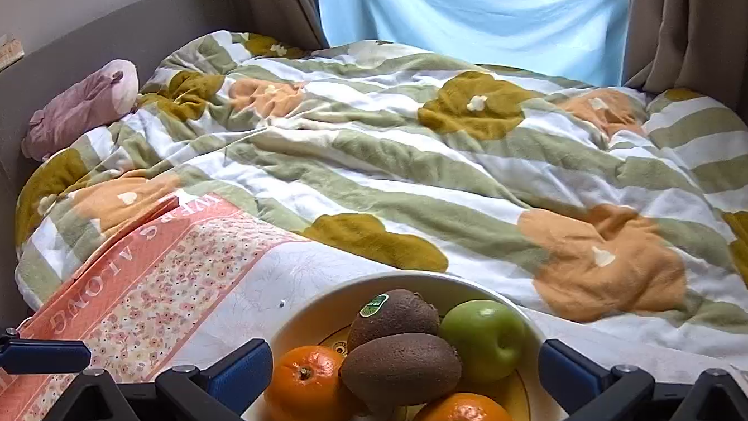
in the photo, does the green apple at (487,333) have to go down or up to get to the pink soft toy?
up
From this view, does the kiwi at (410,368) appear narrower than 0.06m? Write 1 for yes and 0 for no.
1
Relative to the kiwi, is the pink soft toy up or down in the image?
up
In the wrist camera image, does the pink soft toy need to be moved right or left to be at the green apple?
right
